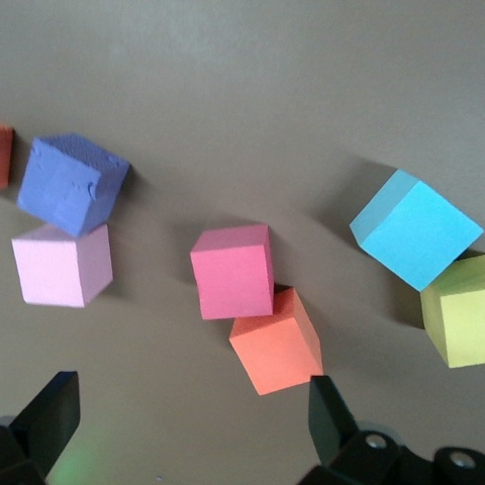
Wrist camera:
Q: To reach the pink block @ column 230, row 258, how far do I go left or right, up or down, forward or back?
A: right by 19 mm / up by 41 mm / forward by 146 mm
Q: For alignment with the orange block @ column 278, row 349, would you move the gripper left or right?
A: right
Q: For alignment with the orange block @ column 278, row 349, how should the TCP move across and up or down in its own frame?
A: right by 59 mm / down by 37 mm
